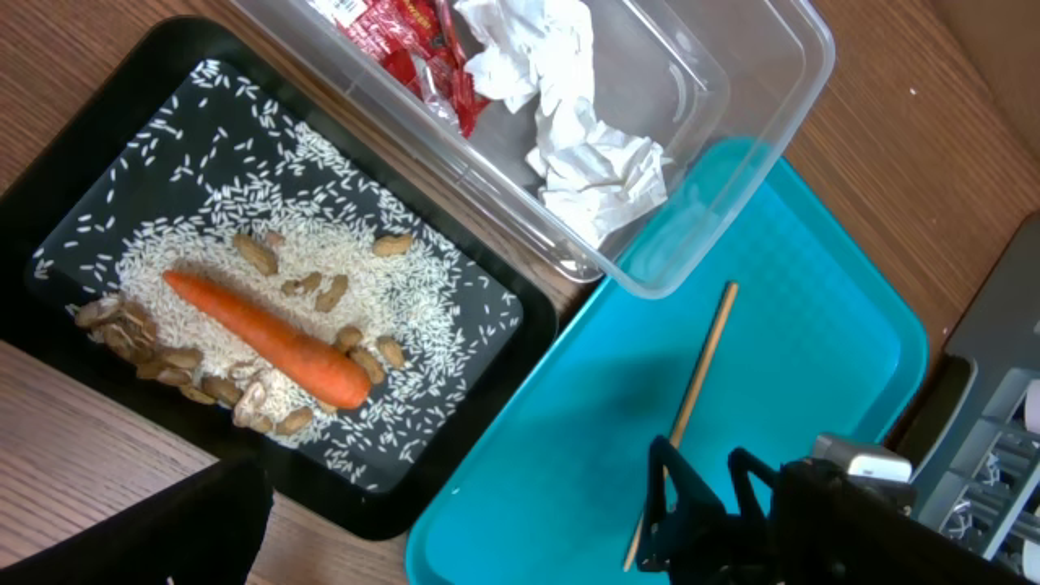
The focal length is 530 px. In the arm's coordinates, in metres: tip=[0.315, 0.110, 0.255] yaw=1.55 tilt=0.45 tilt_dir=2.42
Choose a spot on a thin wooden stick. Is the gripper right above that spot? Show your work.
Thin wooden stick: pixel (732, 286)
Spot straight below the gripper: (400, 299)
Offset right in the picture ≈ 0.252 m
Offset up in the picture ≈ 0.004 m
Picture right, in the arm's axes = (cos(yaw), sin(yaw)) = (cos(1.55), sin(1.55)) = (0.021, 1.000)
Picture up, in the arm's axes = (-sin(yaw), cos(yaw)) = (-1.000, 0.021)
Move = offset right × picture right + offset up × picture up = 0.252 × (0.021, 1.000) + 0.004 × (-1.000, 0.021) = (0.001, 0.252) m
Goal = tip + move = (0.315, 0.110) + (0.001, 0.252) = (0.316, 0.362) m
Distance to move = √(0.001² + 0.252²) = 0.252 m
Lined up (within 0.02 m)? 0.252 ≥ 0.02, so no
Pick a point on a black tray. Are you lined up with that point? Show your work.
Black tray: pixel (186, 41)
Spot straight below the gripper: (400, 299)
Offset right in the picture ≈ -0.112 m
Offset up in the picture ≈ 0.145 m
Picture right, in the arm's axes = (cos(yaw), sin(yaw)) = (cos(1.55), sin(1.55)) = (0.021, 1.000)
Picture up, in the arm's axes = (-sin(yaw), cos(yaw)) = (-1.000, 0.021)
Move = offset right × picture right + offset up × picture up = -0.112 × (0.021, 1.000) + 0.145 × (-1.000, 0.021) = (-0.147, -0.109) m
Goal = tip + move = (0.315, 0.110) + (-0.147, -0.109) = (0.168, 0.001) m
Distance to move = √((-0.147)² + (-0.109)²) = 0.183 m
Lined up (within 0.02 m)? 0.183 ≥ 0.02, so no
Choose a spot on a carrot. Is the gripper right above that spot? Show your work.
Carrot: pixel (319, 368)
Spot straight below the gripper: (400, 299)
Offset right in the picture ≈ -0.048 m
Offset up in the picture ≈ -0.036 m
Picture right, in the arm's axes = (cos(yaw), sin(yaw)) = (cos(1.55), sin(1.55)) = (0.021, 1.000)
Picture up, in the arm's axes = (-sin(yaw), cos(yaw)) = (-1.000, 0.021)
Move = offset right × picture right + offset up × picture up = -0.048 × (0.021, 1.000) + (-0.036) × (-1.000, 0.021) = (0.035, -0.049) m
Goal = tip + move = (0.315, 0.110) + (0.035, -0.049) = (0.350, 0.061) m
Distance to move = √(0.035² + (-0.049)²) = 0.060 m
Lined up (within 0.02 m)? 0.060 ≥ 0.02, so no
